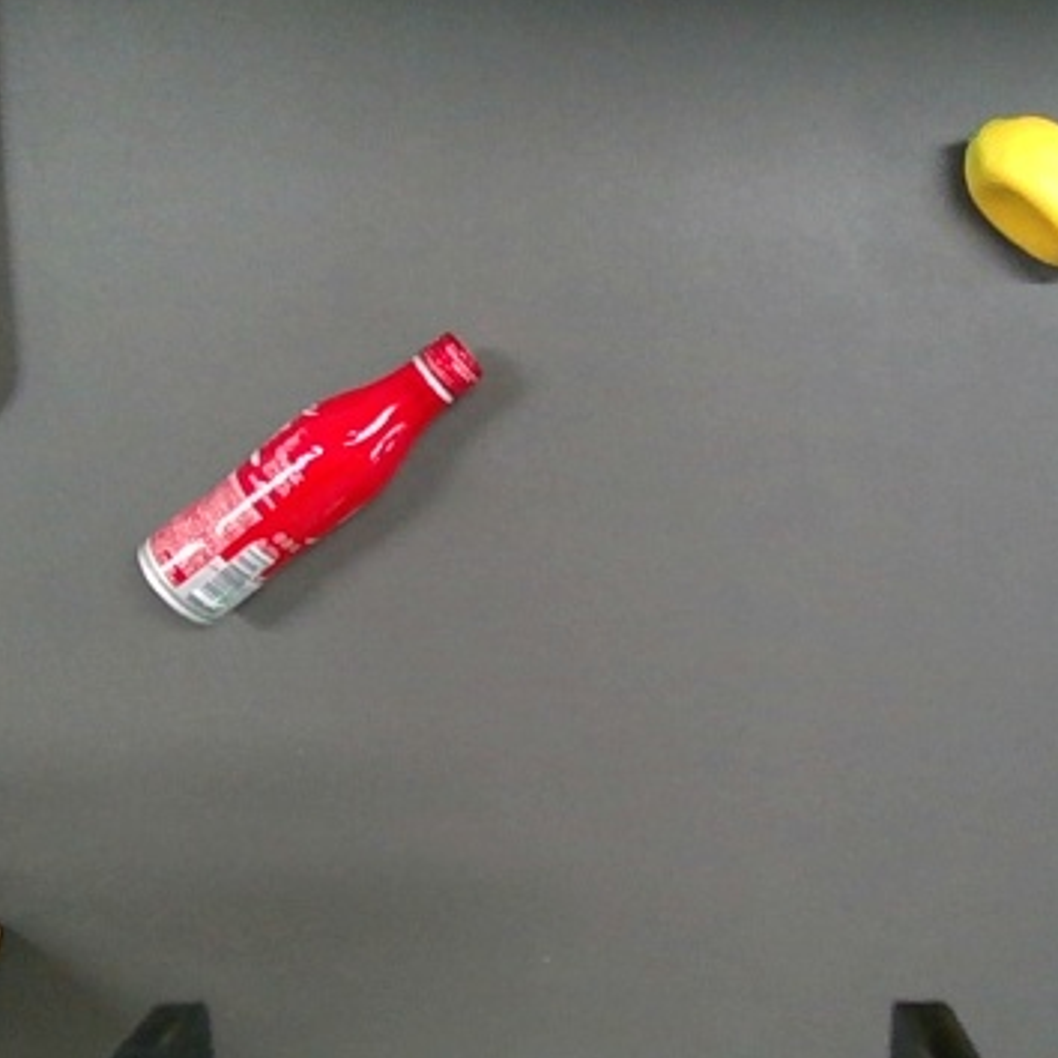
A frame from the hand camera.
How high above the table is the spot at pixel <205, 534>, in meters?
0.040 m
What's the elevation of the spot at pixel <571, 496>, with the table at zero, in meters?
0.000 m
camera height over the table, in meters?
0.600 m
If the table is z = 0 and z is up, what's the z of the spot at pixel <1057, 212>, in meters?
0.047 m
